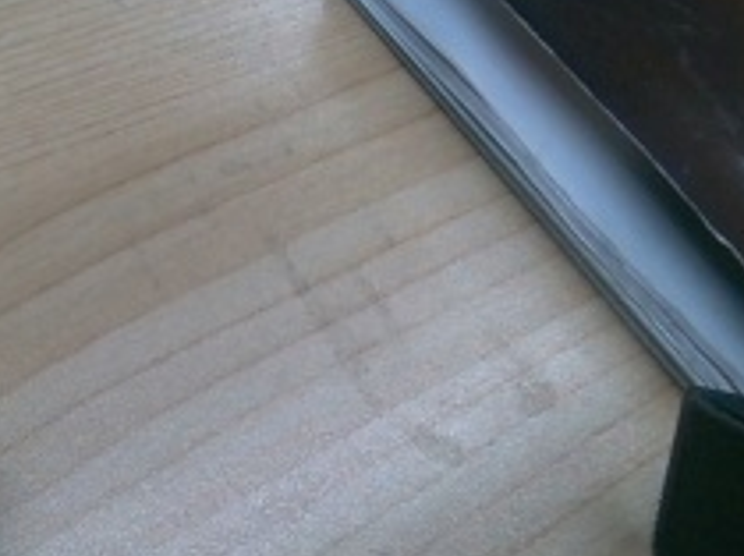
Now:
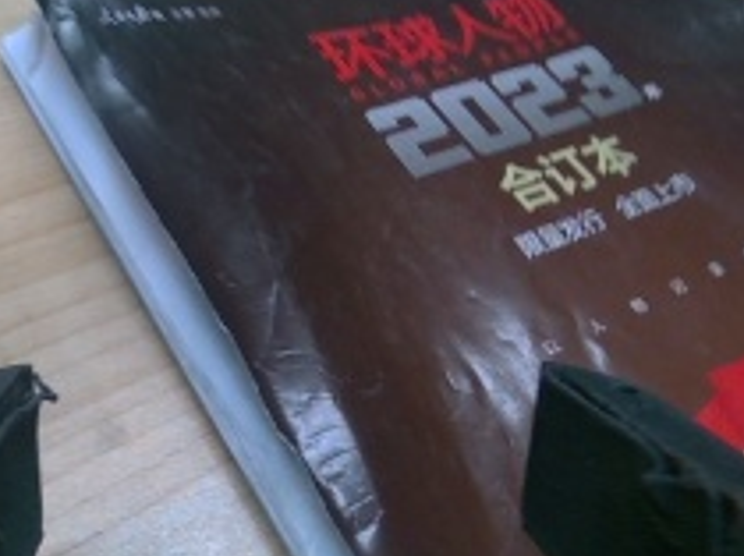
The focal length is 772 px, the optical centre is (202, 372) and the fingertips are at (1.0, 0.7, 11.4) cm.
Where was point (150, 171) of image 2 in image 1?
[559, 33]
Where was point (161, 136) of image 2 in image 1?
out of view
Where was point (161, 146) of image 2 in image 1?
[560, 1]
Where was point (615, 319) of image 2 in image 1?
out of view
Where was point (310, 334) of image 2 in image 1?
out of view
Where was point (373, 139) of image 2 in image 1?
out of view
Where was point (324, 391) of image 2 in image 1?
out of view
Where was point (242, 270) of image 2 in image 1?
[716, 161]
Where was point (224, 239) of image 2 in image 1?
[679, 119]
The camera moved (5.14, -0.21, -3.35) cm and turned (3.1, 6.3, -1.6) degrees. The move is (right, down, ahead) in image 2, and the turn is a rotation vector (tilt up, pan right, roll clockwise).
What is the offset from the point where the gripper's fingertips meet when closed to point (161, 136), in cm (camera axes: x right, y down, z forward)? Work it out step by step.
Same point in image 1: out of view, so can't triangulate
Depth: about 17.1 cm
Right of the camera = (x - centre x) * depth / focal length = (161 - 202) * 17.1 / 772 = -0.9 cm
Down from the camera = (y - centre y) * depth / focal length = (136 - 372) * 17.1 / 772 = -5.2 cm
Offset = (right, down, depth) - fingertips = (-0.9, -5.2, 17.1) - (1.0, 0.7, 11.4) = (-1.9, -5.9, 5.7) cm
If I closed now, would that point be between the fingertips? no
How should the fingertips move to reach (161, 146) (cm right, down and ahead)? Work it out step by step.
Same point in image 1: (560, 1)
Lens distortion: small
With the camera's turn undone = (560, 1) rotated by (-3.1, -6.3, 1.6) degrees = (463, 74)
Parallax in x = 463 - 161 = 302 px
Pixels from centre = 463 - 202 = 261 px
Depth = (focal length * move right - pixels from centre * move ahead) / parallax = (772 * 5.14 - 261 * (-3.35)) / 302 = (3968.08 - (-874.35)) / 302 = 4842.43 / 302 = 16.0 cm
Right of the camera = (x - centre x) * depth / focal length = (161 - 202) * 16.0 / 772 = -0.8 cm
Down from the camera = (y - centre y) * depth / focal length = (146 - 372) * 16.0 / 772 = -4.7 cm
Offset = (right, down, depth) - fingertips = (-0.8, -4.7, 16.0) - (1.0, 0.7, 11.4) = (-1.8, -5.4, 4.6) cm
If I closed now, would that point be between the fingertips? no
